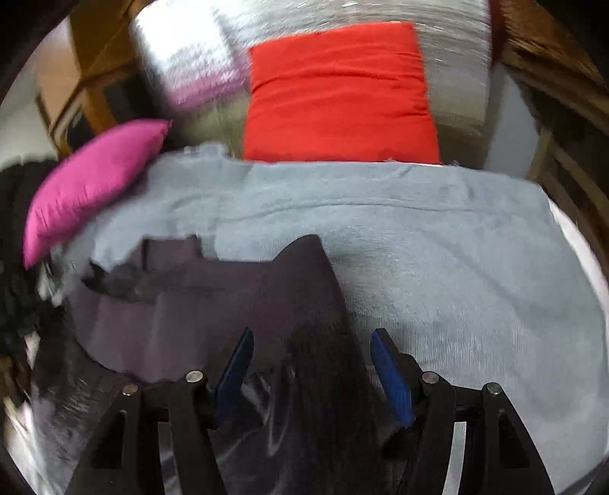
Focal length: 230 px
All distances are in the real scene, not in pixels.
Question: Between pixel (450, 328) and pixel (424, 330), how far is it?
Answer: 0.02 m

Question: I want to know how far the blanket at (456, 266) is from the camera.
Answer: 0.19 m

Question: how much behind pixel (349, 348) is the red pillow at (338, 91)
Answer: 0.20 m

